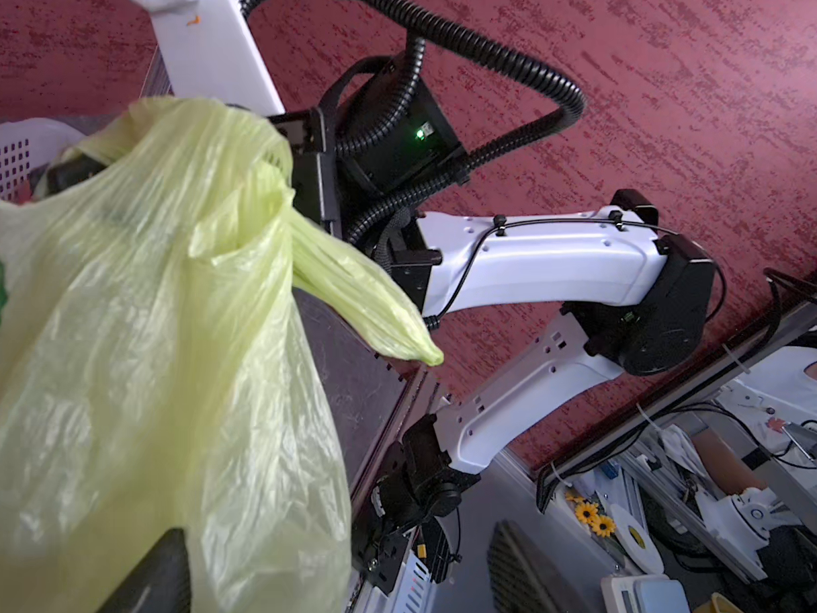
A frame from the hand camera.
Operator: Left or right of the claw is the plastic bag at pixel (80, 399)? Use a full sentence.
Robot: To grasp the plastic bag at pixel (80, 399), the jaws have to slide left.
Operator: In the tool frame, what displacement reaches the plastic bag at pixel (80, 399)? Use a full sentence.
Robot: It's 5.5 cm to the left, 2.6 cm up and 1.2 cm forward in the gripper's frame.
